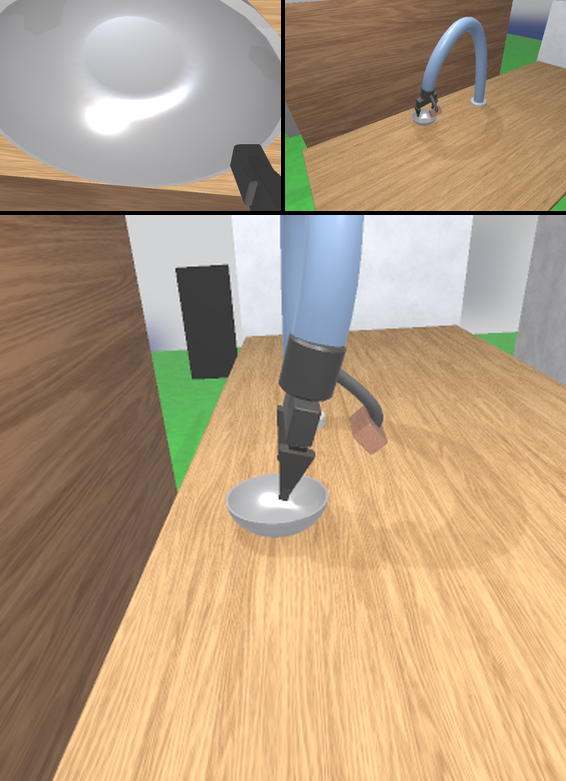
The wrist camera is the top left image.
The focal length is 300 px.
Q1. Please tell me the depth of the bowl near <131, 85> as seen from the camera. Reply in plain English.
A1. From the viewpoint of this photo, the bowl near <131, 85> is 15.8 cm away.

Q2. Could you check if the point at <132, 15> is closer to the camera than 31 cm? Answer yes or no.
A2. yes

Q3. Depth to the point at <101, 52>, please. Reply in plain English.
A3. From where the picture was taken, the point at <101, 52> is about 14.2 cm away.

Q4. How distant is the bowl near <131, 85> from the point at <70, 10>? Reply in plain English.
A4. The point at <70, 10> and the bowl near <131, 85> are 5.2 cm apart.

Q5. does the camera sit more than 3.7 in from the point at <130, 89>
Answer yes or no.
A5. yes

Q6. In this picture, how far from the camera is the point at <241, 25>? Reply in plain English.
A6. From the viewpoint of this photo, the point at <241, 25> is 10.7 cm away.

